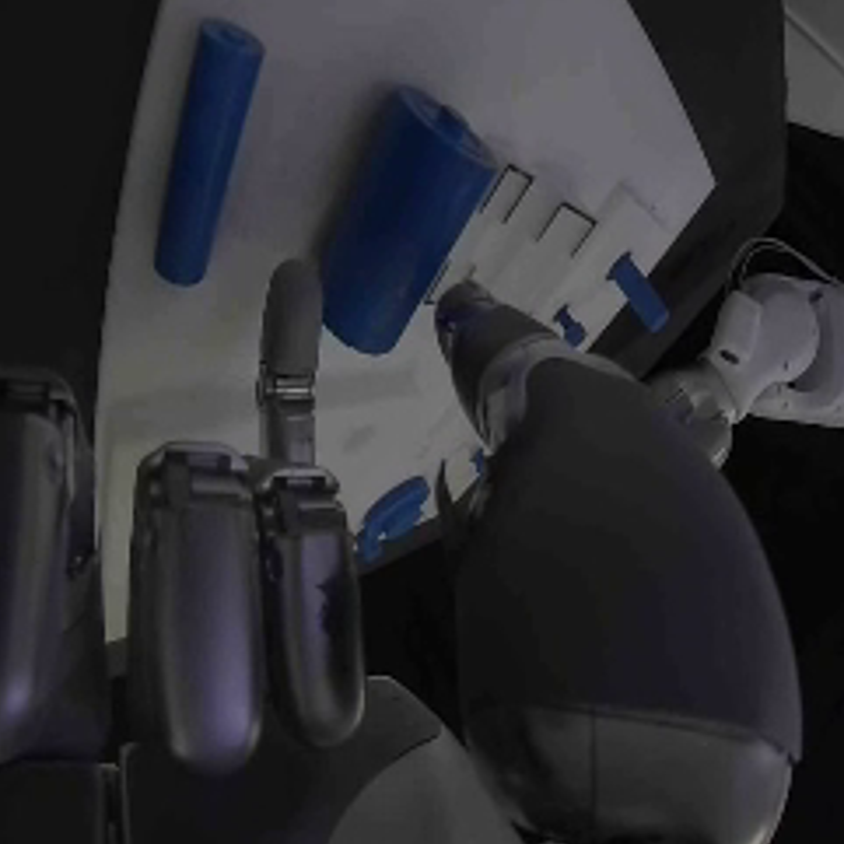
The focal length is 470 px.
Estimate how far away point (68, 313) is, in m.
0.124
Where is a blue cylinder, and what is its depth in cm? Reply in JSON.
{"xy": [422, 180], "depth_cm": 11.6}
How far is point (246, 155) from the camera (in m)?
0.117
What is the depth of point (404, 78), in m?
0.123
